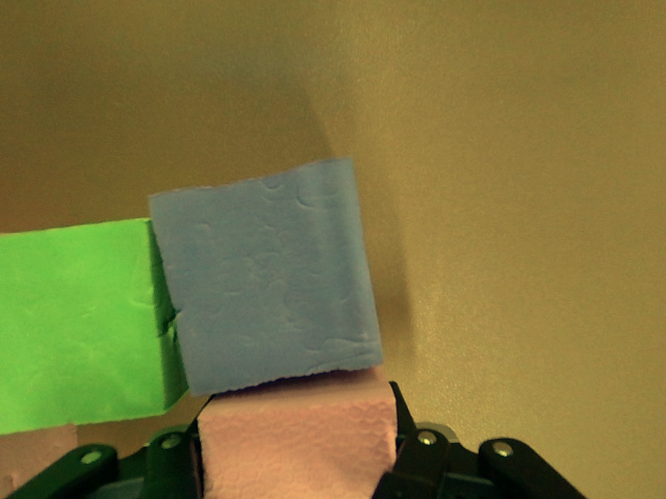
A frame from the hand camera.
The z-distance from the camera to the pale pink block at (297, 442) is 114 mm.
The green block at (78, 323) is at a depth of 109 mm.
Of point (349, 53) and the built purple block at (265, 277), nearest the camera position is the built purple block at (265, 277).
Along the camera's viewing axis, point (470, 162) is 173 mm out.
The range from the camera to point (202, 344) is 115 mm.
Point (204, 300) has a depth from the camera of 115 mm.
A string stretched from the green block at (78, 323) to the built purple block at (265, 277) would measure 52 mm.
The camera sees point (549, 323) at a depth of 177 mm.
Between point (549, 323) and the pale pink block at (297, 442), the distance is 125 mm.
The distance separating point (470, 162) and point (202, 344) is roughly 130 mm.
